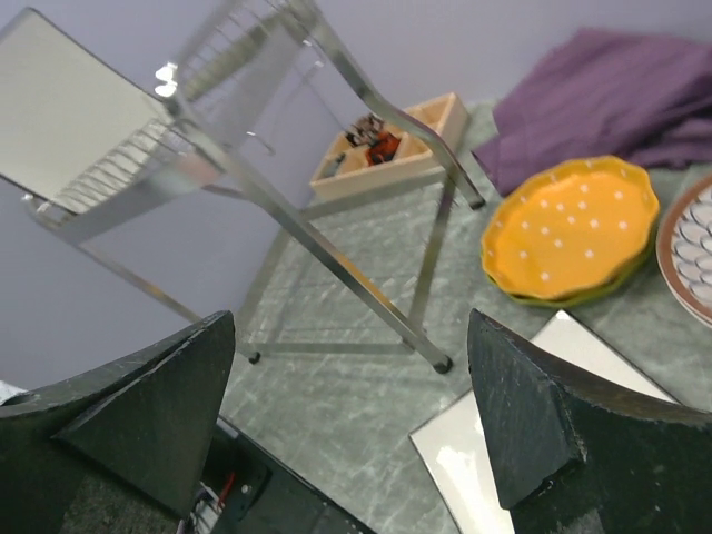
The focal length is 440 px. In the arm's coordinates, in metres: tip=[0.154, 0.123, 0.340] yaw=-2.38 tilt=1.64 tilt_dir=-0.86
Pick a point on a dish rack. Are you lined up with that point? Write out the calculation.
Dish rack: pixel (176, 156)
Spot straight below the gripper: (617, 532)
Error right in the image ≈ -0.150 m
Error up in the image ≈ 0.201 m
Image right, in the arm's axes = (cos(yaw), sin(yaw)) = (cos(-2.38), sin(-2.38)) = (-0.724, -0.690)
Image up, in the arm's axes = (-sin(yaw), cos(yaw)) = (0.690, -0.724)
Move = error right × image right + error up × image up = -0.150 × (-0.724, -0.690) + 0.201 × (0.690, -0.724) = (0.247, -0.042) m
Target = tip + move = (0.154, 0.123) + (0.247, -0.042) = (0.401, 0.081) m
Distance to move = √(0.247² + (-0.042)²) = 0.251 m
Lined up (within 0.02 m)? 0.251 ≥ 0.02, so no
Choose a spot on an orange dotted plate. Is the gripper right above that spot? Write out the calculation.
Orange dotted plate: pixel (576, 221)
Spot straight below the gripper: (617, 532)
Error right in the image ≈ 0.074 m, after correcting for the viewing angle (in raw pixels, the point is left of the landing spot)
Error up in the image ≈ 0.297 m
Image right, in the arm's axes = (cos(yaw), sin(yaw)) = (cos(-2.38), sin(-2.38)) = (-0.724, -0.690)
Image up, in the arm's axes = (-sin(yaw), cos(yaw)) = (0.690, -0.724)
Move = error right × image right + error up × image up = 0.074 × (-0.724, -0.690) + 0.297 × (0.690, -0.724) = (0.151, -0.266) m
Target = tip + move = (0.154, 0.123) + (0.151, -0.266) = (0.305, -0.143) m
Distance to move = √(0.151² + (-0.266)²) = 0.306 m
Lined up (within 0.02 m)? 0.306 ≥ 0.02, so no
